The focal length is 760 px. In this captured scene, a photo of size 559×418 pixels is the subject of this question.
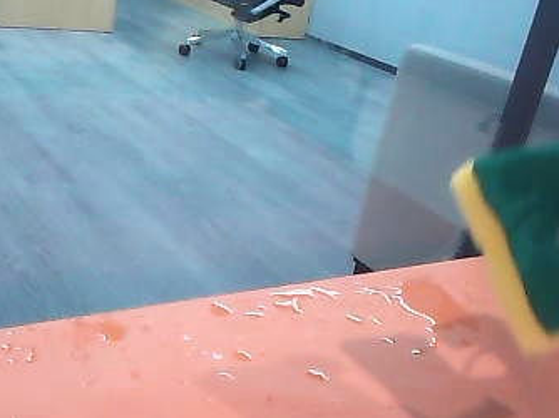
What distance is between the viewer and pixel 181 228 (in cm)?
210.9

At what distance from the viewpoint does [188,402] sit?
1.499 feet

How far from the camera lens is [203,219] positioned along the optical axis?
7.157 ft

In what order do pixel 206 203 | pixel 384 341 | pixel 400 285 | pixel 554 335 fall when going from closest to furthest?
pixel 554 335
pixel 384 341
pixel 400 285
pixel 206 203

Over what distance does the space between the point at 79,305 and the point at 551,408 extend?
1.28m

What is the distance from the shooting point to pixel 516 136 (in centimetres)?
85.8

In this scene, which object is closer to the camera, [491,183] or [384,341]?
[491,183]

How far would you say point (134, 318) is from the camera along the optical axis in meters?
0.53

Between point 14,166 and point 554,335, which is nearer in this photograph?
point 554,335

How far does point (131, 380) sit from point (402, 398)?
7.08 inches

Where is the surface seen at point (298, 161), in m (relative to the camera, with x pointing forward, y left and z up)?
(2.784, -0.068, 0.172)

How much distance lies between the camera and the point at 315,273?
2.00 m

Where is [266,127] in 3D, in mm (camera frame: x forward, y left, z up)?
(3097, 52, 328)

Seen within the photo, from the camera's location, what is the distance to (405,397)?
0.51 metres

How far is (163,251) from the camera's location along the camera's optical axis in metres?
1.96

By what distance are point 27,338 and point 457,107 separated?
1.28 metres

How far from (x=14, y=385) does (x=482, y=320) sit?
38.1cm

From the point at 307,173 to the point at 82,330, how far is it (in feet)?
7.21

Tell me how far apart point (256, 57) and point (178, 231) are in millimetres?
2316

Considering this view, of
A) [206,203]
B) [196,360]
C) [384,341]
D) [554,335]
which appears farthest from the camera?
[206,203]

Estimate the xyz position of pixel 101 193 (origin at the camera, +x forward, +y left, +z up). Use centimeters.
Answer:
(223.9, 53.3, 4.9)

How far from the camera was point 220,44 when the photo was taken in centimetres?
446.9

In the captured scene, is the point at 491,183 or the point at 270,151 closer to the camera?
the point at 491,183
